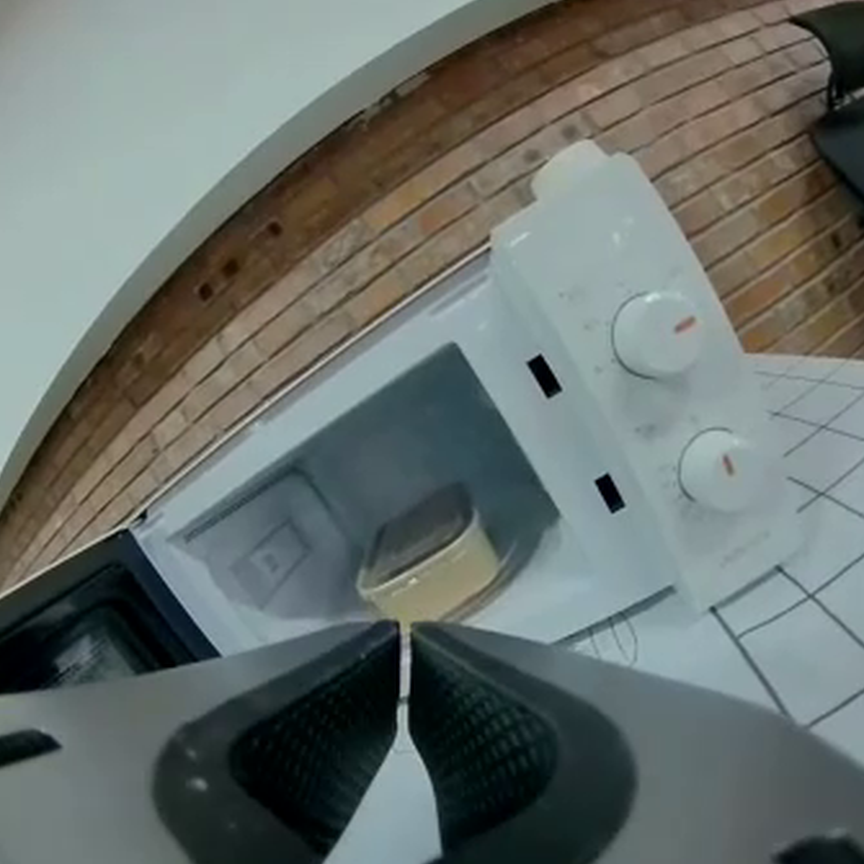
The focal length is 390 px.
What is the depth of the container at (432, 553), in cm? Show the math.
True size ≈ 10.9 cm
Opposite edges: (367, 603), (484, 527)
Apparent size = √((484 − 367)² + (603 − 527)²) = 140 px
Distance from the camera = focal length × true size / apparent size = 390 × 10.9 / 140 = 30.4 cm
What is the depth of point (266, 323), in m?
0.717
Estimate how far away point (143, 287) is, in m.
0.659
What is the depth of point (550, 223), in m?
0.156
